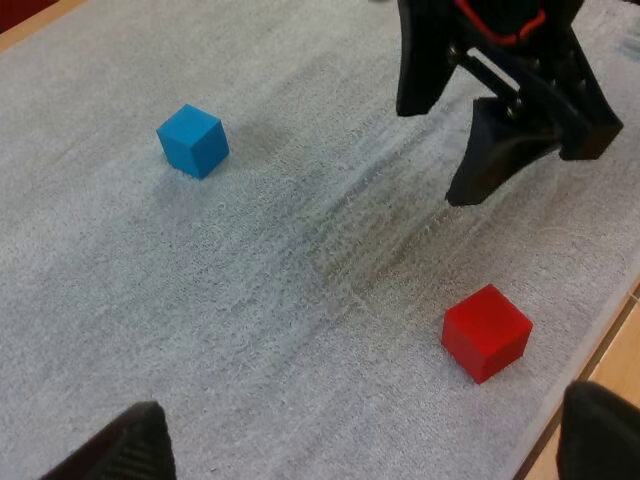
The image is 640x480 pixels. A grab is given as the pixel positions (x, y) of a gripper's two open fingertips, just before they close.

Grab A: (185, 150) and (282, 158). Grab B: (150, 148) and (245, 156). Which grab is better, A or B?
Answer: B

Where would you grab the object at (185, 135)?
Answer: [[164, 181], [226, 122]]

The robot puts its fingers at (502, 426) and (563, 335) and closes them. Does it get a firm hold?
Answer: No

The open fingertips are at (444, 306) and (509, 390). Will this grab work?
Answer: Yes

